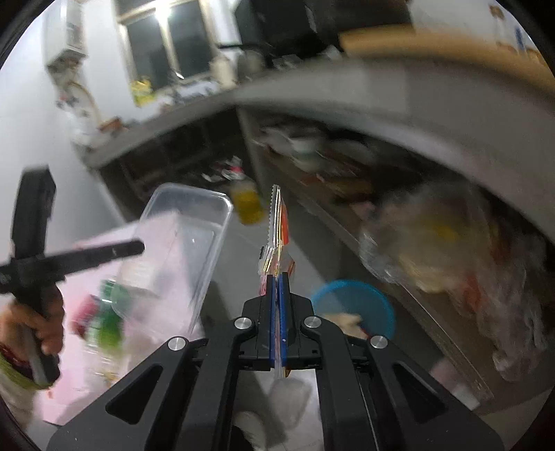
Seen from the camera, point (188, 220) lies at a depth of 24.8 cm.
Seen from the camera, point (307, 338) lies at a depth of 7.7 cm.
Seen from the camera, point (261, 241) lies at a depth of 116.1 cm.
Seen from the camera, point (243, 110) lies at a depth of 93.1 cm.
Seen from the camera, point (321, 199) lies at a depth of 69.1 cm.
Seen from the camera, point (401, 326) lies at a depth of 61.0 cm.
